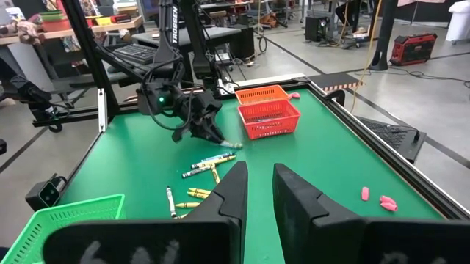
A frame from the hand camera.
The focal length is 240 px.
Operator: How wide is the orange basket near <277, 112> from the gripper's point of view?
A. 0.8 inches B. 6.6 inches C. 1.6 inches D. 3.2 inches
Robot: B
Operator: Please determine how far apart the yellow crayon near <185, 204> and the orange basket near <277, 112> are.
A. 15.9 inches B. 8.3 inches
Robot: A
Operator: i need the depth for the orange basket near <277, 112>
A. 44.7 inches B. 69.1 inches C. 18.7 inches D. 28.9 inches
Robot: D
